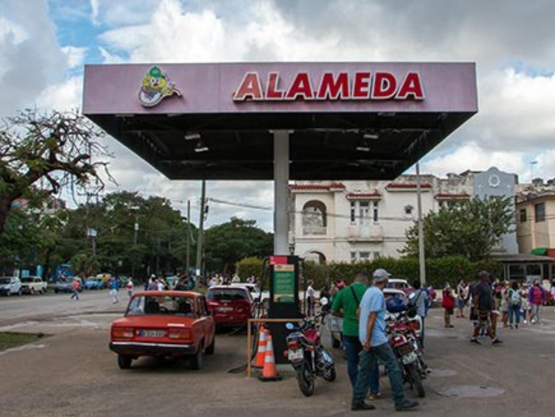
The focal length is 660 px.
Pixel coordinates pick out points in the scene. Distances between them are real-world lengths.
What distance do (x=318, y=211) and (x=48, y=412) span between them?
132ft

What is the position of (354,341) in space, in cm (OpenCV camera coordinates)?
(110, 192, 944)

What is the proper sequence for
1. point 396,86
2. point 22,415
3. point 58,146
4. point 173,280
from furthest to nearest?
point 173,280, point 58,146, point 396,86, point 22,415

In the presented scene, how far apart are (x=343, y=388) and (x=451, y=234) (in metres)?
35.0

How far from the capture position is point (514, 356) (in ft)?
46.5

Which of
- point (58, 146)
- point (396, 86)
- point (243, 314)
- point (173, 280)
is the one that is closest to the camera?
point (396, 86)

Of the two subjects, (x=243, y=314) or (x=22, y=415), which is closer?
(x=22, y=415)

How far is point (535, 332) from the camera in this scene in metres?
20.7

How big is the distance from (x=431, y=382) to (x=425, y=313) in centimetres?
511

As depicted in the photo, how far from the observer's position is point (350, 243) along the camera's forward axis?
4755 centimetres

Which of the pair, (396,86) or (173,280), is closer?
(396,86)

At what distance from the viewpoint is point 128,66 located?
13059mm

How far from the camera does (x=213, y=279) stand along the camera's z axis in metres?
51.2

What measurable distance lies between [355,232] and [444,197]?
7.22 metres

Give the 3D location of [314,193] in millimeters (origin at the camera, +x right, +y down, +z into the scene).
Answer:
(2736, -1093, 48264)

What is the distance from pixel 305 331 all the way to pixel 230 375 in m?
2.02

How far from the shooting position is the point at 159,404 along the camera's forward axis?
29.5 ft

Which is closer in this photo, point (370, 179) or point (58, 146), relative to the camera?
point (58, 146)

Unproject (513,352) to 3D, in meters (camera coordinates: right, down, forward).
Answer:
(5.36, 3.26, 14.96)

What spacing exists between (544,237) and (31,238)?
125 feet

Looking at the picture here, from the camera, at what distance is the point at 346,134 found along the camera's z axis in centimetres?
1711

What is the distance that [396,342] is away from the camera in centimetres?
943

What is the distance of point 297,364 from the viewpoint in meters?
9.62
